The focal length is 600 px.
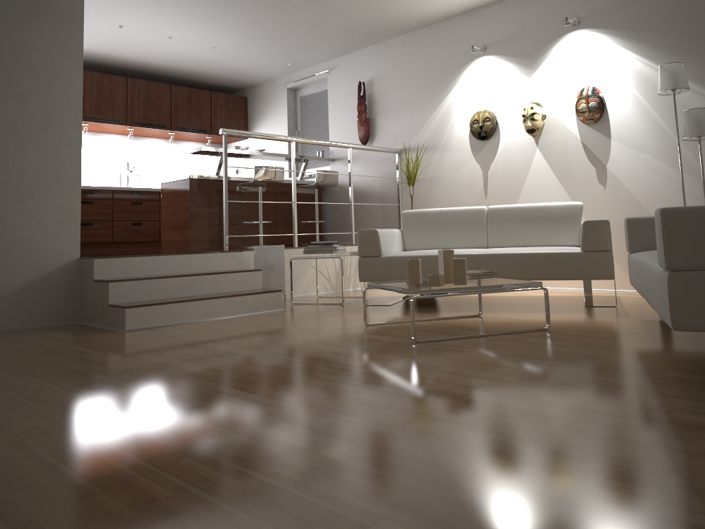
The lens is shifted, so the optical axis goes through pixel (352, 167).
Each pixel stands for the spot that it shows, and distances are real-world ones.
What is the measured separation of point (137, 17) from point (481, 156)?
12.3 feet

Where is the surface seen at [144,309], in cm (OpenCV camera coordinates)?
(-130, 88, 377)

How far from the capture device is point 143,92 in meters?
7.90

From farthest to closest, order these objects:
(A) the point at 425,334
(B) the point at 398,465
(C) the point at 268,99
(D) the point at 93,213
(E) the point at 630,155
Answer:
1. (C) the point at 268,99
2. (D) the point at 93,213
3. (E) the point at 630,155
4. (A) the point at 425,334
5. (B) the point at 398,465

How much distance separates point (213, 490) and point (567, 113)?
4847 mm

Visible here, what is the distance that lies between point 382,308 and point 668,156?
8.48ft

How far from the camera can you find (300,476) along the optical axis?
1324mm

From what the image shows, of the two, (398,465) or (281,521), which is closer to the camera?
(281,521)

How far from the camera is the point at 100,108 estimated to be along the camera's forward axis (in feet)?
24.5

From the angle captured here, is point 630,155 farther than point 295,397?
Yes

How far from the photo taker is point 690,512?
3.58ft

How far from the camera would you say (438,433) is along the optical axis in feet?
5.17

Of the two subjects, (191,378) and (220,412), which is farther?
(191,378)

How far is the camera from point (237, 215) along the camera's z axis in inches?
264

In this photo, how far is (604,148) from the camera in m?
5.15

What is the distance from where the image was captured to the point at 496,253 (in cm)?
419

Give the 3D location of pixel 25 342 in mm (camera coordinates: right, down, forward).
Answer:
(-1833, 977, 3375)

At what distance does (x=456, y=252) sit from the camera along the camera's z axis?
14.2 ft

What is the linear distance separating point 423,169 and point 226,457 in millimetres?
5262

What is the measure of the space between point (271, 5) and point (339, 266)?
265 centimetres

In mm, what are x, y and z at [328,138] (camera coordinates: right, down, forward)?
(-312, -383, 7911)

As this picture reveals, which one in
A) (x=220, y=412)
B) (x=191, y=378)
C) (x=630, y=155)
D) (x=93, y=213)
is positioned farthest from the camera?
(x=93, y=213)

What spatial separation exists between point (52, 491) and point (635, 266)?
8.69ft
